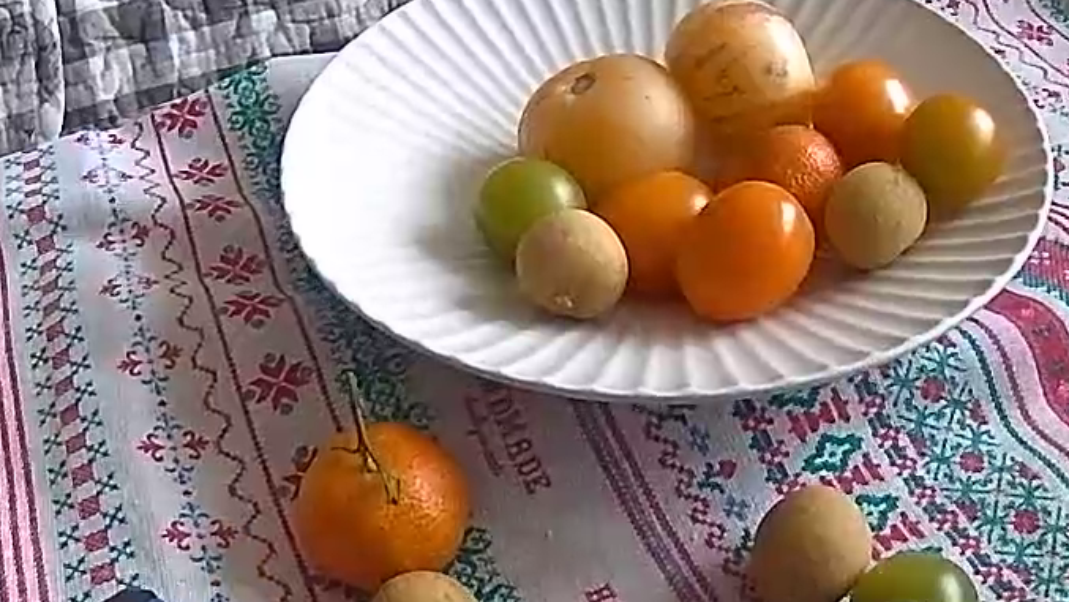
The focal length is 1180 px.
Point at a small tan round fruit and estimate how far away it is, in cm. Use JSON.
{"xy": [569, 261], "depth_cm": 28.1}
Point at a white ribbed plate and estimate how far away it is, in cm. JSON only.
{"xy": [393, 139], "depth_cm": 34.5}
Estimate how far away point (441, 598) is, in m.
0.24
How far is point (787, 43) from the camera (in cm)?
31.9
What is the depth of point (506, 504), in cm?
27.9
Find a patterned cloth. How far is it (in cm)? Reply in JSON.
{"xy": [43, 381], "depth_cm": 31.0}
